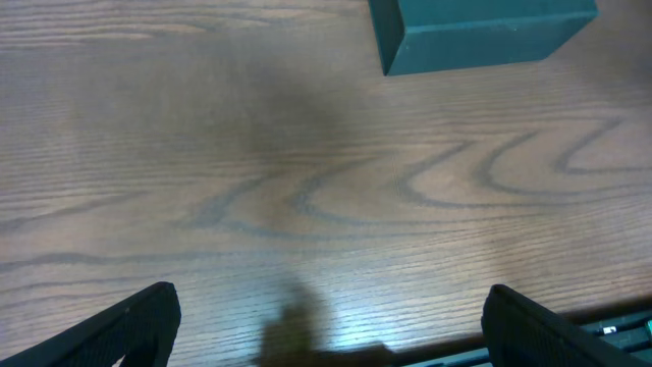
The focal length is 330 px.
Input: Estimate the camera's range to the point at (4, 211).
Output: It's roughly 0.327m from the lens.
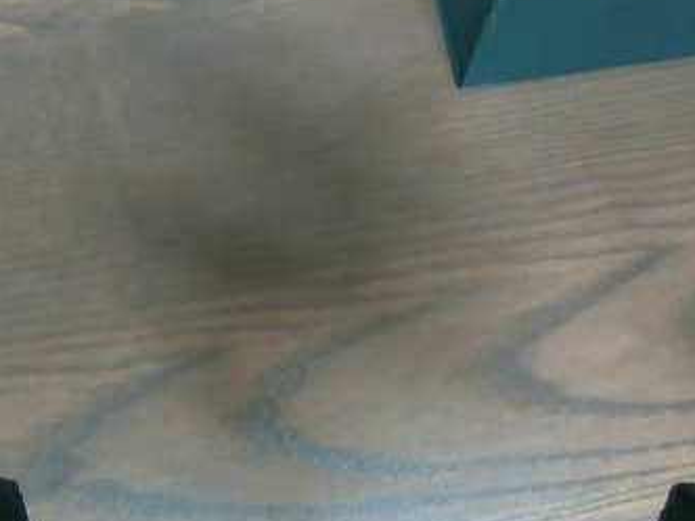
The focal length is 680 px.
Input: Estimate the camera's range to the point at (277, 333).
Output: It's roughly 0.304m from the lens.
